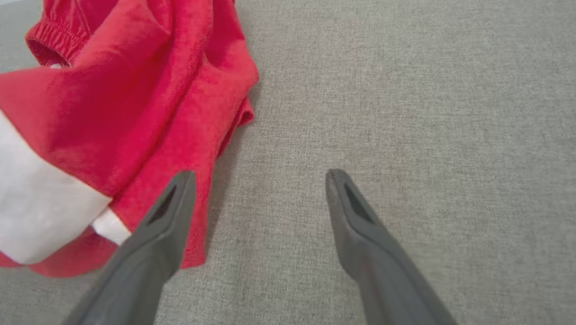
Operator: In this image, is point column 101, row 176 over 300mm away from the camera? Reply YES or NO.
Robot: NO
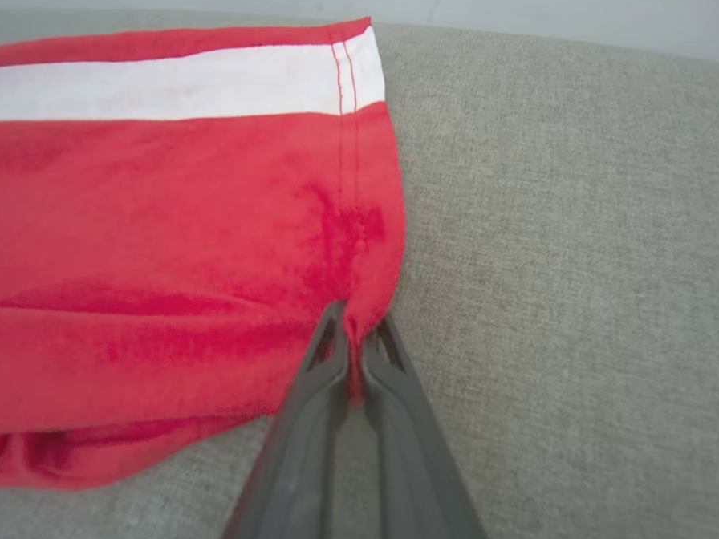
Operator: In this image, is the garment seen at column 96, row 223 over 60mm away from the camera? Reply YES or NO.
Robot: YES
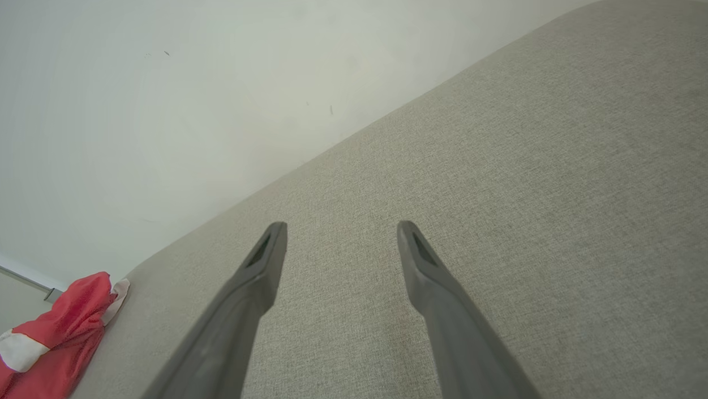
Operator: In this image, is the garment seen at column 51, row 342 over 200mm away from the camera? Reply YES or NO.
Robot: YES
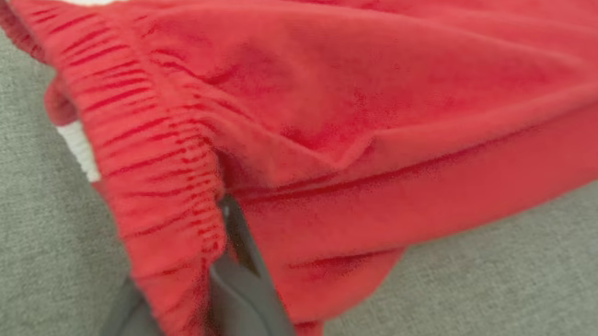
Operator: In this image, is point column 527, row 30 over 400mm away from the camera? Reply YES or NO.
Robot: NO
